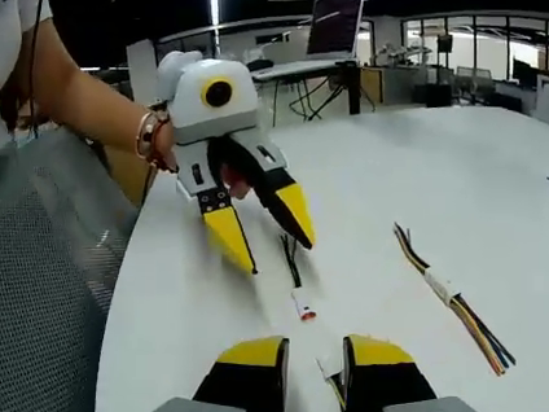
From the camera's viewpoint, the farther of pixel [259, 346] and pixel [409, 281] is pixel [409, 281].
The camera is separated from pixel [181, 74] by 7.9 inches.
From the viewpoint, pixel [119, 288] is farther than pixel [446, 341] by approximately 3.9 inches.
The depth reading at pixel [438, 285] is 6.3 inches.
